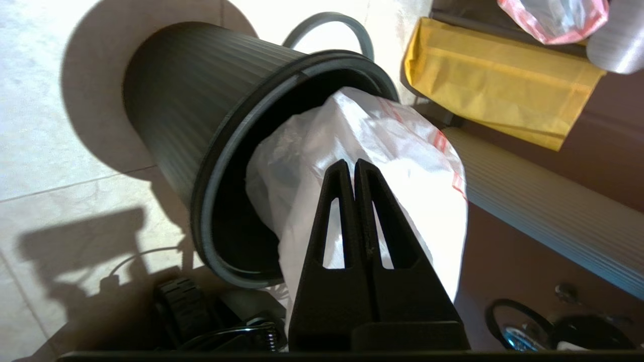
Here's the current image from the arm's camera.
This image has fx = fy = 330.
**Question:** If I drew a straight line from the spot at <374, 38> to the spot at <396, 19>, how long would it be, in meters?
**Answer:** approx. 0.069 m

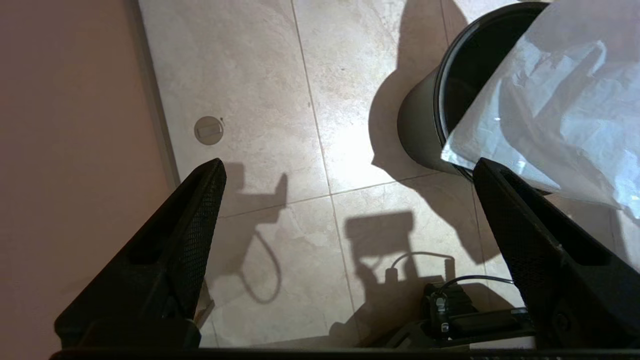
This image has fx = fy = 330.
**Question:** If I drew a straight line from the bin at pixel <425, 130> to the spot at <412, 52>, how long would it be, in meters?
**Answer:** approx. 0.262 m

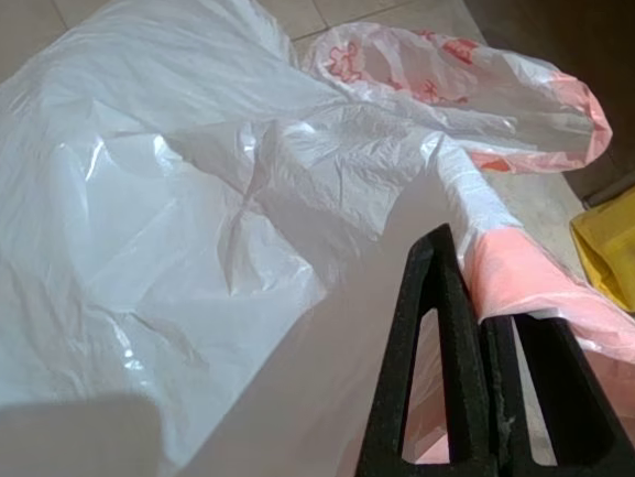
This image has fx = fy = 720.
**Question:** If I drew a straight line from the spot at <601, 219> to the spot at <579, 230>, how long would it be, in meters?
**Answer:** approx. 0.046 m

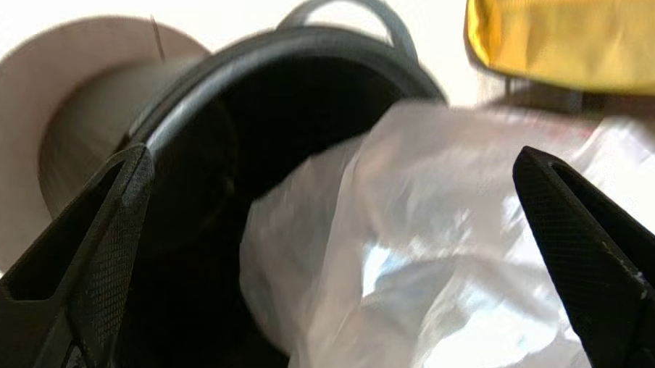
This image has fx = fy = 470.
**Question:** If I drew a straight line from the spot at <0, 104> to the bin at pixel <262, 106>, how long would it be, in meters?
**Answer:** approx. 0.219 m

